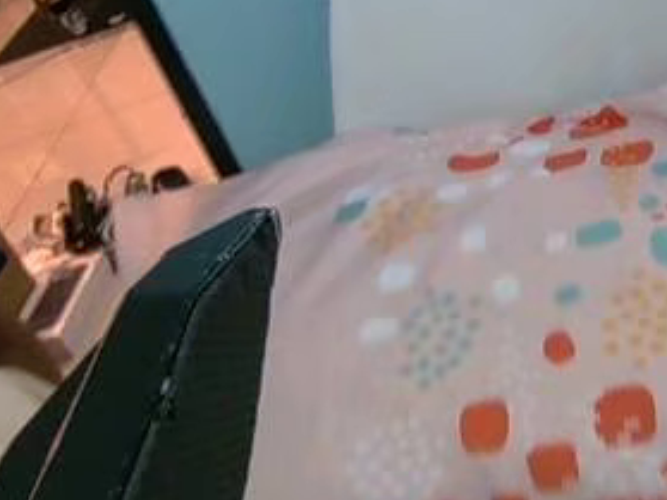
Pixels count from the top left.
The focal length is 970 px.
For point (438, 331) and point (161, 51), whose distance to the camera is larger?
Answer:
Farther: point (161, 51)
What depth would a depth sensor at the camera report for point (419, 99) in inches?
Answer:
30.5 inches or so.
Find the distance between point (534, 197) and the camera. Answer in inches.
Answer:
25.0 inches.
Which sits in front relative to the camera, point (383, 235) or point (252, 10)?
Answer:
I'd say point (383, 235).
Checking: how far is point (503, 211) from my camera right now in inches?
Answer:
Around 25.0 inches.
